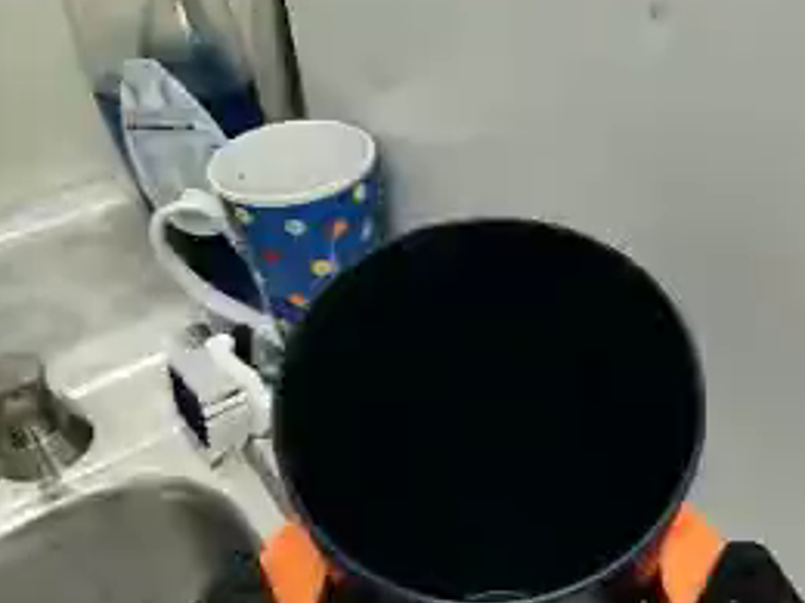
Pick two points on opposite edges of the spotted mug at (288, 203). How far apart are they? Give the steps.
Real size ≈ 14.0 cm
Edge pixels: (196, 296), (362, 130)
Size in the image = sqrt((362 - 196)^2 + (296 - 130)^2) = 235 px
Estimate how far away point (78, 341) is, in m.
0.496
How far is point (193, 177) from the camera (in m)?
0.425
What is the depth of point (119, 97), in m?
0.399
